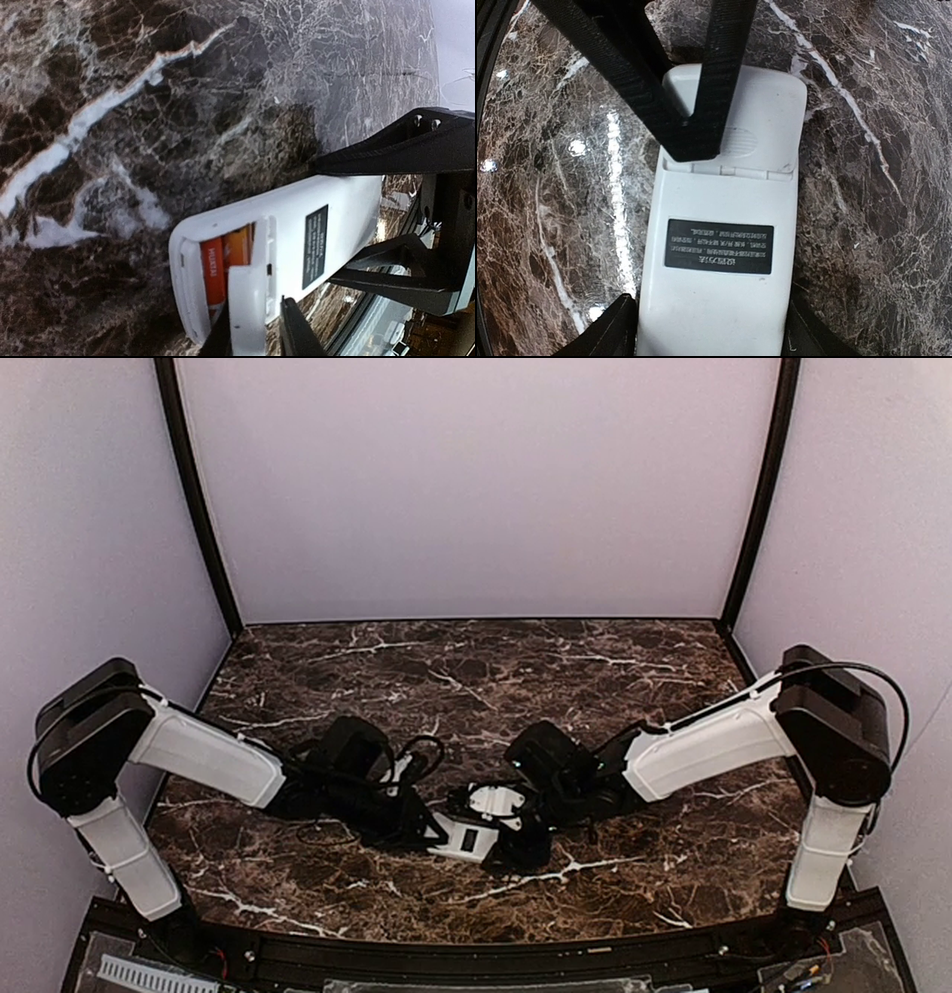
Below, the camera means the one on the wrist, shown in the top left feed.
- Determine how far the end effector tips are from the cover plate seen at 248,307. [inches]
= 1.2
